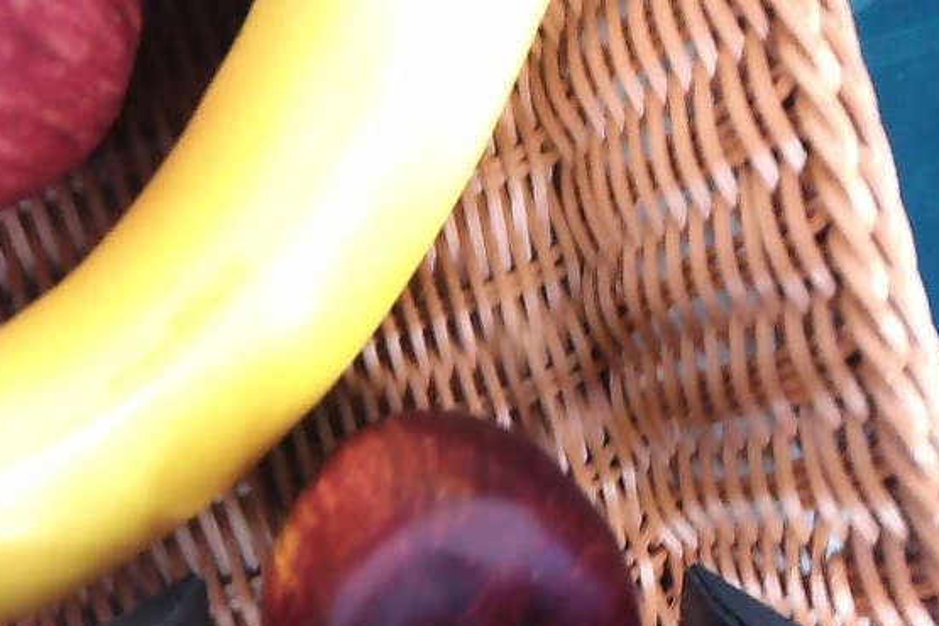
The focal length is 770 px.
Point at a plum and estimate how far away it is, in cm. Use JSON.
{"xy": [455, 615], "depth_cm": 10.0}
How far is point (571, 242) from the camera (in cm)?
16.2
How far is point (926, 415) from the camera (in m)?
0.117
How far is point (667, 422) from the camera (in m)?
0.156
